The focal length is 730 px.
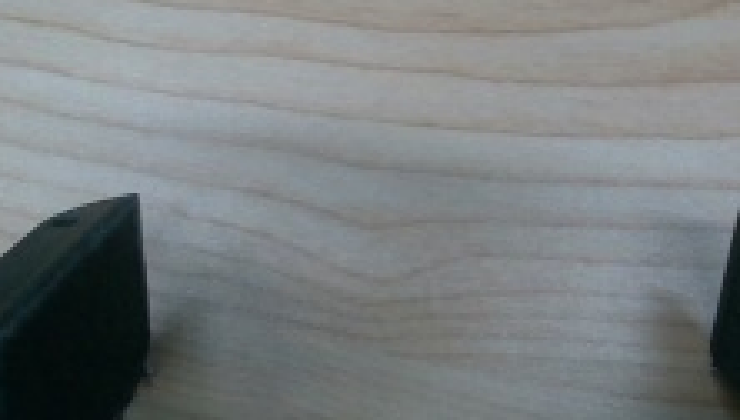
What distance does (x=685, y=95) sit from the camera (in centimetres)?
12.6

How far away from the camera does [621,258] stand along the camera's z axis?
11.2 cm

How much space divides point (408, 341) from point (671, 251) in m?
0.044

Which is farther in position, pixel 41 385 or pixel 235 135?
pixel 235 135

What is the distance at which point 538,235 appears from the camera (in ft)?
0.373

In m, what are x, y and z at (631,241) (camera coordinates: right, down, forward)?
(0.041, 0.005, 0.113)

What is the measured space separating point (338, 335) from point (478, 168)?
0.118 feet

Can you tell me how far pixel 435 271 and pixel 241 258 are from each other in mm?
30

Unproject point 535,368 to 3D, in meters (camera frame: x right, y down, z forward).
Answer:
(0.024, 0.023, 0.104)

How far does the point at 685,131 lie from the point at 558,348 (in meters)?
0.045

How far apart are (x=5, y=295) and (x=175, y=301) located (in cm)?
4.3

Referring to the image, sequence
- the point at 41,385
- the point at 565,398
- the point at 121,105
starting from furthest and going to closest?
the point at 121,105 → the point at 565,398 → the point at 41,385

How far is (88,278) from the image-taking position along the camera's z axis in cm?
7.5

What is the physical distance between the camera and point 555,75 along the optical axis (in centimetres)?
12.7

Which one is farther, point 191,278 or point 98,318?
point 191,278

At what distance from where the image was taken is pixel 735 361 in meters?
0.099

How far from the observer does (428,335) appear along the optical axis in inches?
4.19

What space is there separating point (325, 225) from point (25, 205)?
0.048 m

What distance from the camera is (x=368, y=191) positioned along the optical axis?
0.383 feet

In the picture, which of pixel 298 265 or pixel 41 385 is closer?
pixel 41 385

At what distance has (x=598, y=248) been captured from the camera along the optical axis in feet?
0.370

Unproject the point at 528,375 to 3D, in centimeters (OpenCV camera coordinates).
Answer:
(2.3, 2.4, 10.4)

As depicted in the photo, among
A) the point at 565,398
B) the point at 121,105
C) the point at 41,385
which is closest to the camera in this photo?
the point at 41,385
